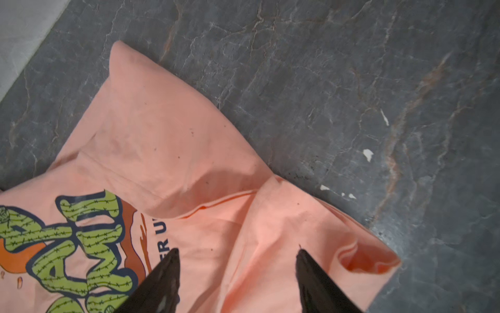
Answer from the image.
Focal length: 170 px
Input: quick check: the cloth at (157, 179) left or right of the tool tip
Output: left
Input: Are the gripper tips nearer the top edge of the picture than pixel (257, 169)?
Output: no
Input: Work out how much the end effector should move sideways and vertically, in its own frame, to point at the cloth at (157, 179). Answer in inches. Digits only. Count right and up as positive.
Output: [-3.5, -0.9]
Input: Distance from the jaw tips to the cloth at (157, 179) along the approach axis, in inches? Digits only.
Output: 4.1
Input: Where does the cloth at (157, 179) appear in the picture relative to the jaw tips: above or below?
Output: above
